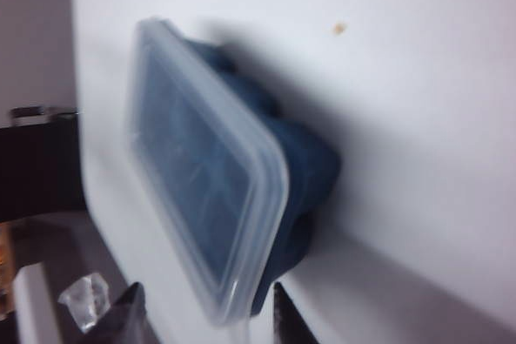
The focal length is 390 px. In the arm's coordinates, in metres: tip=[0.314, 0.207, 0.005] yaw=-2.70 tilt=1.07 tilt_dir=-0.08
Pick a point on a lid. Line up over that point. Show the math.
Lid: pixel (212, 163)
Going straight down, the gripper lands at: (364, 245)
Error right in the picture ≈ -0.042 m
Error up in the picture ≈ 0.022 m
Picture right, in the arm's axes = (cos(yaw), sin(yaw)) = (cos(-2.70), sin(-2.70)) = (-0.904, -0.427)
Picture up, in the arm's axes = (-sin(yaw), cos(yaw)) = (0.427, -0.904)
Move = error right × picture right + error up × picture up = -0.042 × (-0.904, -0.427) + 0.022 × (0.427, -0.904) = (0.047, -0.002) m
New position = tip + move = (0.314, 0.207) + (0.047, -0.002) = (0.361, 0.205) m
Length of the move = √(0.047² + (-0.002)²) = 0.047 m
Lined up to begin with (within 0.02 m)? 0.047 ≥ 0.02, so no
